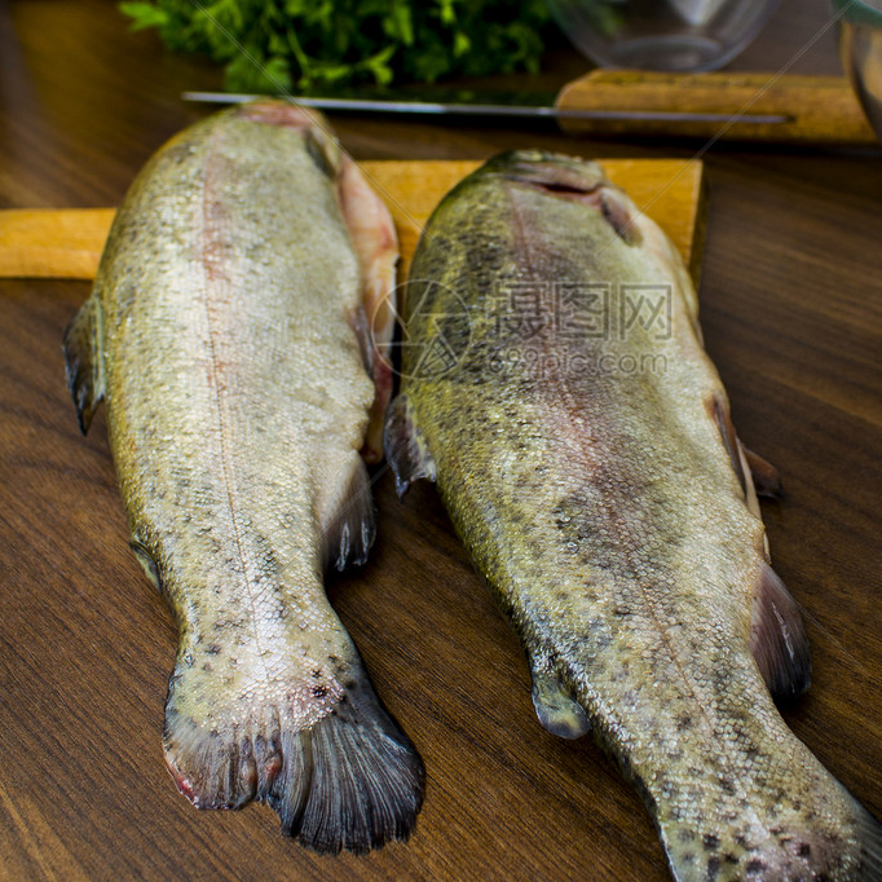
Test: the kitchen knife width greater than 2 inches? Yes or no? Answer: no
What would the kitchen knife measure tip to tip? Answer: around 11.5 inches
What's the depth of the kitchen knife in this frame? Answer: Depth: 25.7 inches.
